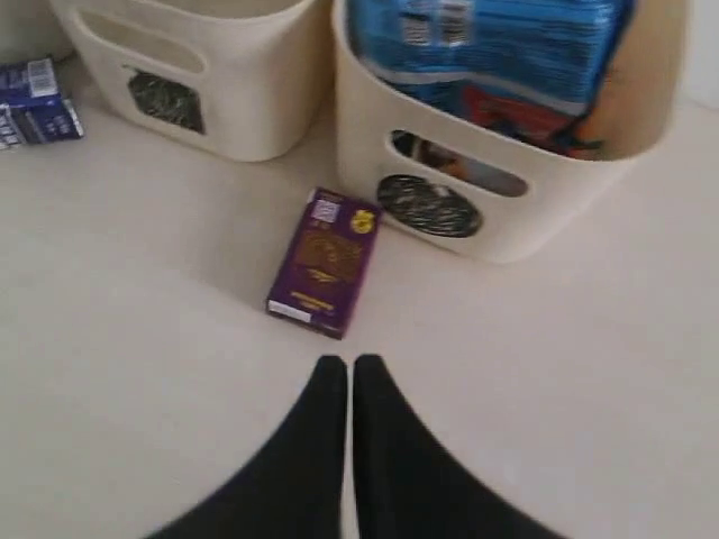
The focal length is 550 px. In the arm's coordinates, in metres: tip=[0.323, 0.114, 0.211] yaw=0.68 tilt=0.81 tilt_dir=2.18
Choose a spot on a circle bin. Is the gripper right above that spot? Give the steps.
Circle bin: at (228, 78)
Going straight down, the gripper lands at: (317, 467)
Gap right in the picture ≈ -0.061 m
Gap up in the picture ≈ 0.196 m
Picture right, in the arm's axes = (cos(yaw), sin(yaw)) = (cos(0.68), sin(0.68)) = (0.778, 0.629)
Picture up, in the arm's axes = (-sin(yaw), cos(yaw)) = (-0.629, 0.778)
Move = gap right * picture right + gap up * picture up = -0.061 * (0.778, 0.629) + 0.196 * (-0.629, 0.778) = (-0.171, 0.114) m
Goal = tip + move = (0.323, 0.114) + (-0.171, 0.114) = (0.152, 0.228) m
Distance to move = sqrt((-0.171)^2 + 0.114^2) = 0.206 m
Lined up (within 0.02 m)? 0.206 >= 0.02, so no
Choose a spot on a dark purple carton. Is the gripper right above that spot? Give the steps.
Dark purple carton: at (320, 277)
Going straight down, the gripper lands at: (317, 467)
Gap right in the picture ≈ -0.003 m
Gap up in the picture ≈ 0.105 m
Picture right, in the arm's axes = (cos(yaw), sin(yaw)) = (cos(0.68), sin(0.68)) = (0.778, 0.629)
Picture up, in the arm's axes = (-sin(yaw), cos(yaw)) = (-0.629, 0.778)
Move = gap right * picture right + gap up * picture up = -0.003 * (0.778, 0.629) + 0.105 * (-0.629, 0.778) = (-0.068, 0.080) m
Goal = tip + move = (0.323, 0.114) + (-0.068, 0.080) = (0.255, 0.194) m
Distance to move = sqrt((-0.068)^2 + 0.080^2) = 0.105 m
Lined up (within 0.02 m)? 0.105 >= 0.02, so no
